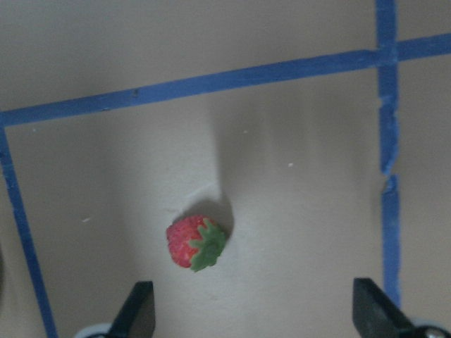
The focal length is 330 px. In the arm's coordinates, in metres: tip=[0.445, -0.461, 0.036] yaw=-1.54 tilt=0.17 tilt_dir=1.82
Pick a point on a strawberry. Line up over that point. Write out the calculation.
Strawberry: at (196, 239)
Spot straight below the gripper: (258, 254)
Gap right in the picture ≈ -0.031 m
Gap up in the picture ≈ 0.019 m
Picture right, in the arm's axes = (cos(yaw), sin(yaw)) = (cos(-1.54), sin(-1.54)) = (0.031, -1.000)
Picture up, in the arm's axes = (-sin(yaw), cos(yaw)) = (1.000, 0.031)
Move = gap right × picture right + gap up × picture up = -0.031 × (0.031, -1.000) + 0.019 × (1.000, 0.031) = (0.018, 0.032) m
New position = tip + move = (0.445, -0.461) + (0.018, 0.032) = (0.463, -0.429) m
Distance to move = √(0.018² + 0.032²) = 0.037 m
Lined up to begin with (within 0.02 m)? 0.037 ≥ 0.02, so no
